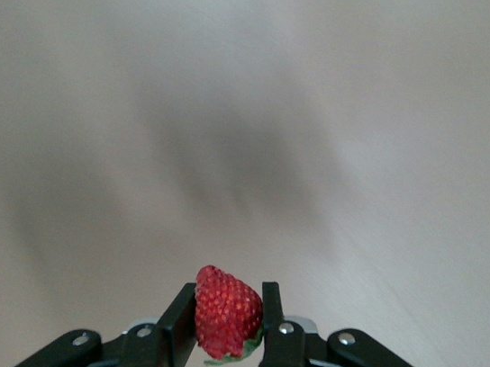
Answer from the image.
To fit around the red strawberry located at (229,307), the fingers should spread 2.5 centimetres.
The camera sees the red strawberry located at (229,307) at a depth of 12.9 centimetres.
